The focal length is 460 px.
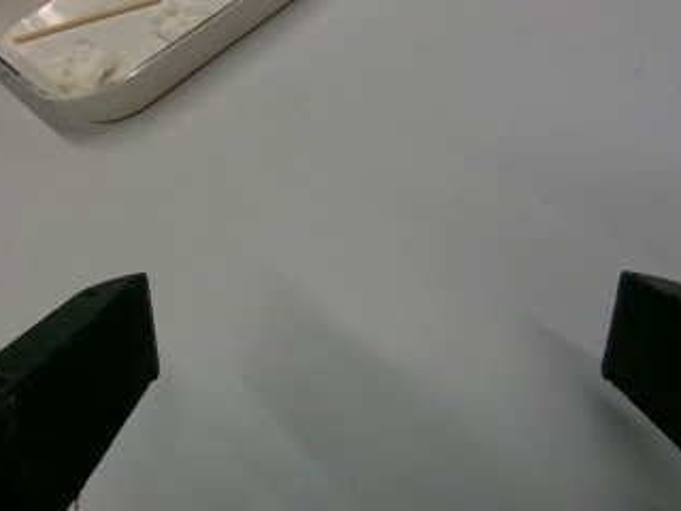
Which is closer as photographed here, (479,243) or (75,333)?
(75,333)

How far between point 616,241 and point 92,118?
7.54 inches

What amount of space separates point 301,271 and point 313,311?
0.01 meters

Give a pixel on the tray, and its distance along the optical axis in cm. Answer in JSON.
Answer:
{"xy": [194, 64], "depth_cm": 19.5}

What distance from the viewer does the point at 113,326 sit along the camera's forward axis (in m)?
0.07

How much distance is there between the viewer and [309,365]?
4.59 inches

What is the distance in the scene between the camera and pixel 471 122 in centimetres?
15.4

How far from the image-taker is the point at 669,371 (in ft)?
0.24

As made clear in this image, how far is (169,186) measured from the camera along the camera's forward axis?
0.16 meters

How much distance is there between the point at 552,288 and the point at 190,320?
0.318ft

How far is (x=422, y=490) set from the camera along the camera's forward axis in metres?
0.10

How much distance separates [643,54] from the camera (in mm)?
157

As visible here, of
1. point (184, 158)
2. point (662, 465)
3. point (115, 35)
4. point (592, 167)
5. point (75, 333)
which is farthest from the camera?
point (115, 35)

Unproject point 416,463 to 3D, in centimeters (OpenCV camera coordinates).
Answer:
(1.6, 4.5, 10.0)

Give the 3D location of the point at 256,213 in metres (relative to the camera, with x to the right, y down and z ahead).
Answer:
(-0.027, -0.013, 0.148)

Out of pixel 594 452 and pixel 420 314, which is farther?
pixel 420 314

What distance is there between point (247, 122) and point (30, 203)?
0.09m

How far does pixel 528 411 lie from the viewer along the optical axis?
0.333 ft
